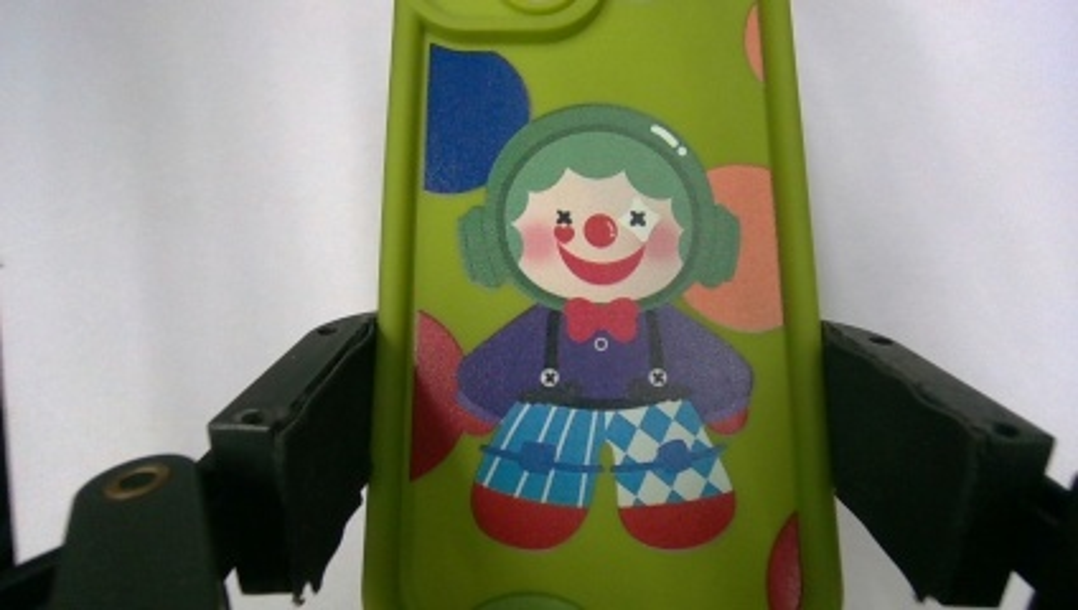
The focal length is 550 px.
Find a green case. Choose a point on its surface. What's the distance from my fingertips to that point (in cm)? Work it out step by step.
Where the fingertips would meet: at (582, 337), depth ≈ 11.2 cm
Green case: at (601, 479), depth ≈ 8.0 cm
Ahead = object depth − fingertip depth = 8.0 − 11.2 = -3.2 cm
Right of the fingertips ≈ 0.0 cm
Down from the fingertips ≈ 1.9 cm
Straight-line distance = √(ahead² + right² + down²) = √((-3.2)² + 0.0² + 1.9²) = 3.7 cm
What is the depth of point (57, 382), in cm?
15.8
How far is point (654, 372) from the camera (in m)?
0.082
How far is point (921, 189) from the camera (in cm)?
16.7
